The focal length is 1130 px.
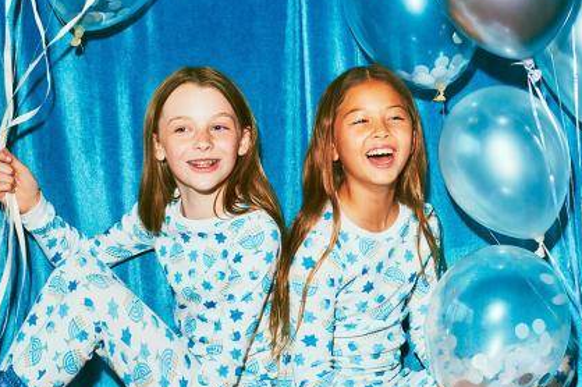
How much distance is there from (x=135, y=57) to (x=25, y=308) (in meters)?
0.65

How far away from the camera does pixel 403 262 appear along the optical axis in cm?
250

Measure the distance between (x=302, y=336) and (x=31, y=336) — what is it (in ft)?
1.79

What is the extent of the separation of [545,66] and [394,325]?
66 centimetres

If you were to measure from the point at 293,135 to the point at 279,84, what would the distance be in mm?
128

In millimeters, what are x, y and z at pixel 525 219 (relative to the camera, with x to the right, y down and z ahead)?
(471, 54, 2258)

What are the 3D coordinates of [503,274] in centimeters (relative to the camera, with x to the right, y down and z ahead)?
(39, 15, 210)

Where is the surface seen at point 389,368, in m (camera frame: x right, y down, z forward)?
(0.22, 0.38, 2.53)

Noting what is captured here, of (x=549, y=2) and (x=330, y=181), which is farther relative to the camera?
(x=330, y=181)

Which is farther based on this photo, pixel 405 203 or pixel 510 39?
pixel 405 203

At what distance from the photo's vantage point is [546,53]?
7.61ft

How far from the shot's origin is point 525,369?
82.2 inches

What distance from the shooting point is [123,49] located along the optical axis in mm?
2713

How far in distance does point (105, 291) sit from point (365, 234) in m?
0.55

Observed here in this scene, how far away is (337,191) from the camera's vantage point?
2.52 m

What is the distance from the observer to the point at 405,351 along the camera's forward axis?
9.09 feet

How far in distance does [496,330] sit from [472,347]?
2.2 inches

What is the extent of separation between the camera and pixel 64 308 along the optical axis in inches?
93.7

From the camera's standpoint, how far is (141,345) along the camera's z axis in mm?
2405

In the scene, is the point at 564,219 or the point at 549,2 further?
the point at 564,219

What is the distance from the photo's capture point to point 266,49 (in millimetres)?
2694
